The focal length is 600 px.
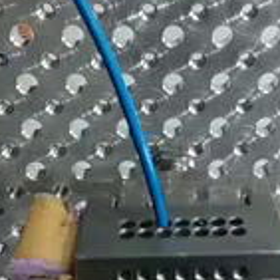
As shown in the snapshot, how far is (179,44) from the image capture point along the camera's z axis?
0.24m

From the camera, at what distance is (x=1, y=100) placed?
0.25m

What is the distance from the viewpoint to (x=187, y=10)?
0.23m

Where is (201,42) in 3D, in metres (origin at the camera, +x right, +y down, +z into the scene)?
(0.025, -0.039, 0.237)

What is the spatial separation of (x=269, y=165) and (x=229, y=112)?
0.104 feet

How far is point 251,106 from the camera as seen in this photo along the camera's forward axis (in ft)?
0.81

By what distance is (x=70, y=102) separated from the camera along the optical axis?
0.25 metres

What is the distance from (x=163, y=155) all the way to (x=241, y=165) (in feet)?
0.11

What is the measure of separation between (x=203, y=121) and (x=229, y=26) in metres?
0.04

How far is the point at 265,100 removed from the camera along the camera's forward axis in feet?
0.81

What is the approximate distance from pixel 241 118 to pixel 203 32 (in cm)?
4.0

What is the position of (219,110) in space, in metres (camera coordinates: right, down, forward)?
(0.033, -0.012, 0.248)

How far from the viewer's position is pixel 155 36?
23.6 cm

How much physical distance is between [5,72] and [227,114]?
92mm

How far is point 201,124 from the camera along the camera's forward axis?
251 mm

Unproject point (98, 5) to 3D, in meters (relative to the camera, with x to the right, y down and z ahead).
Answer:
(-0.016, -0.052, 0.231)

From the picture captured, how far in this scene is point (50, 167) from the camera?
0.854 feet

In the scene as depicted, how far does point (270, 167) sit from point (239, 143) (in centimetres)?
1.8
